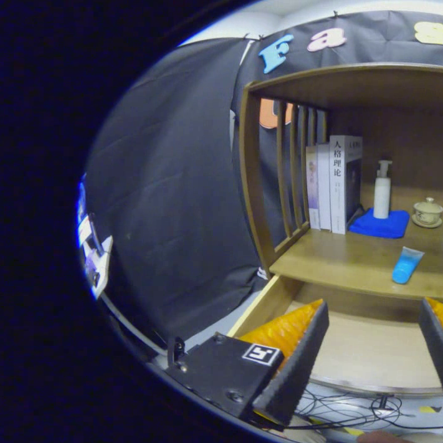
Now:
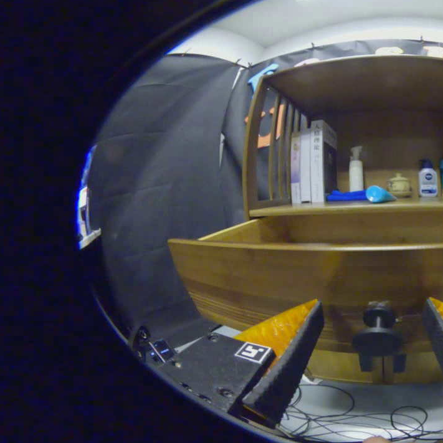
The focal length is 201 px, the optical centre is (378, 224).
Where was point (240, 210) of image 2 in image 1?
hidden
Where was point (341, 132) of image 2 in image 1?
[368, 135]
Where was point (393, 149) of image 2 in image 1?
[429, 165]
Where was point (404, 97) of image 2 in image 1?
out of view
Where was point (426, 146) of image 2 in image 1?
out of view
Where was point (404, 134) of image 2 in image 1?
out of view
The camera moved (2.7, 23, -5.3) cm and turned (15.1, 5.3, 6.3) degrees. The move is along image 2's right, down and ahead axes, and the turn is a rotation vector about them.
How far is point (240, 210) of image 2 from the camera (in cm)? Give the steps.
Match in image 1: hidden, so can't triangulate
Estimated depth ≈ 93.2 cm
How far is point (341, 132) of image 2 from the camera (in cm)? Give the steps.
Match in image 1: (368, 135)
Lens distortion: too large to triangulate
Estimated depth ≈ 61.6 cm
